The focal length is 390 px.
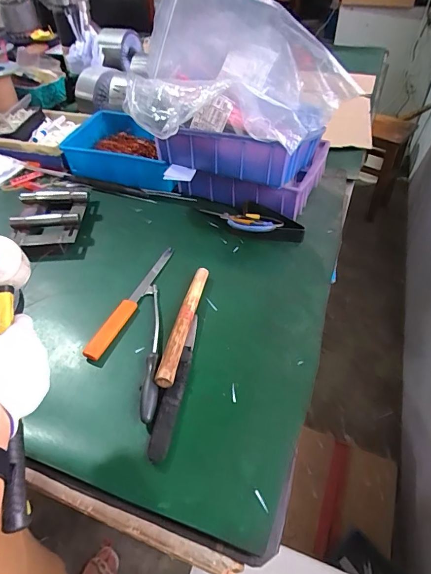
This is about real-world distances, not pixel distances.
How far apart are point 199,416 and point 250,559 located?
0.174 m

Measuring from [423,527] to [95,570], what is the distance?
0.826 meters

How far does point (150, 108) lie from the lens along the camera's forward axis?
2.198 ft

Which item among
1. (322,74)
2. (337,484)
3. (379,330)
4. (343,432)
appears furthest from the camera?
(379,330)

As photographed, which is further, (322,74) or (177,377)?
(322,74)

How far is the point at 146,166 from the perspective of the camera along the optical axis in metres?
0.875

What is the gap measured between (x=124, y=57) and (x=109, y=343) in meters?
1.192

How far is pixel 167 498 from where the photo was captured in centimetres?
44.7

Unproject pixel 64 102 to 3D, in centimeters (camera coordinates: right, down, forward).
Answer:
(-51.0, -62.4, 129.1)

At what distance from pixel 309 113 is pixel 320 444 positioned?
0.875 meters

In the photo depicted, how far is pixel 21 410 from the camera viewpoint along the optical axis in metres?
0.365

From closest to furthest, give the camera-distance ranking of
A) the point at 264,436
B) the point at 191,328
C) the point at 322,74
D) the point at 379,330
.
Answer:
the point at 264,436 < the point at 191,328 < the point at 322,74 < the point at 379,330

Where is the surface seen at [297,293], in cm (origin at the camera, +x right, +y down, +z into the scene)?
(14.2, 1.1, 67.9)

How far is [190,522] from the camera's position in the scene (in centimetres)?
42.4

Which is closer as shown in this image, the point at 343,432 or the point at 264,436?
the point at 264,436

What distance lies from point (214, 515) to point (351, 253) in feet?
5.531

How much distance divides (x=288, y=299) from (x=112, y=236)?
39.5cm

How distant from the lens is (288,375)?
0.558m

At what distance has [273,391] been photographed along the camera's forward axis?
545mm

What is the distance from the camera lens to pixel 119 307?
0.643 metres

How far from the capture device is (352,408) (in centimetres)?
138.4

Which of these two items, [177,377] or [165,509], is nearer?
[165,509]

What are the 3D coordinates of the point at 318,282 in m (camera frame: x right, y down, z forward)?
(0.181, -0.007, 0.688)
